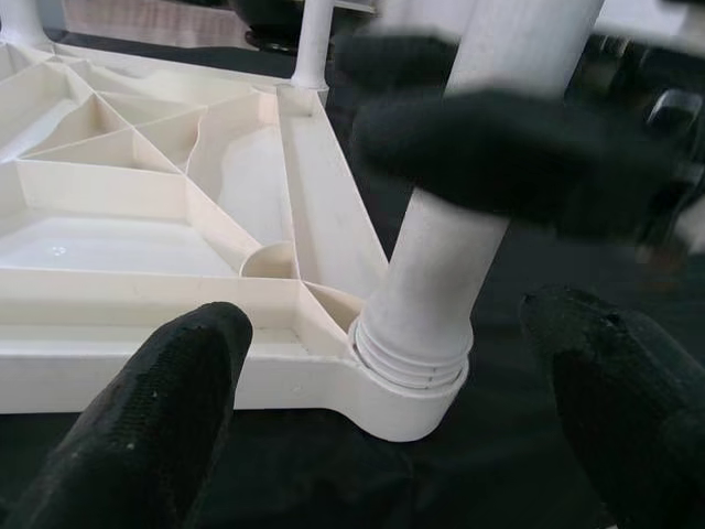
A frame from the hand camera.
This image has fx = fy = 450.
Between the surface at (384, 378) and the surface at (607, 353), the nearer to the camera turns out to be the surface at (607, 353).
Looking through the camera, the threaded corner socket located at (411, 364) is about 19.3 cm away.
The picture puts the surface at (210, 227) at a depth of 28.6 cm.
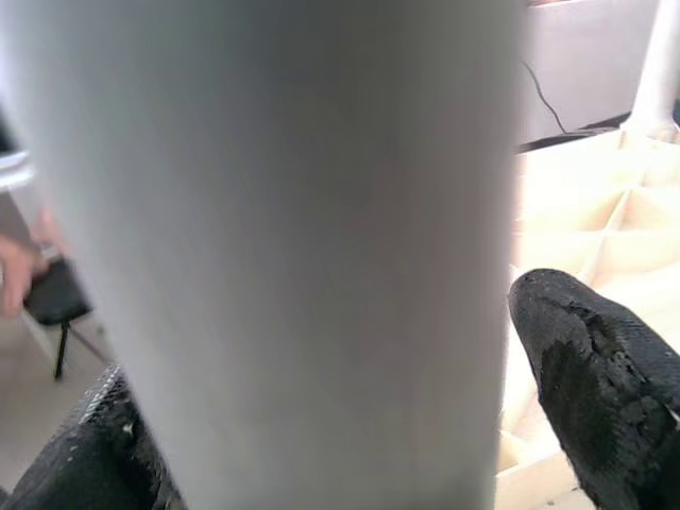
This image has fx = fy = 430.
Between the surface at (551, 352) and the leg located at (287, 255), the nearer to the camera turns out to be the leg located at (287, 255).
Looking through the camera, the surface at (111, 138) is about 3.7 cm away.
The picture puts the surface at (401, 241) at a depth of 4.2 cm.
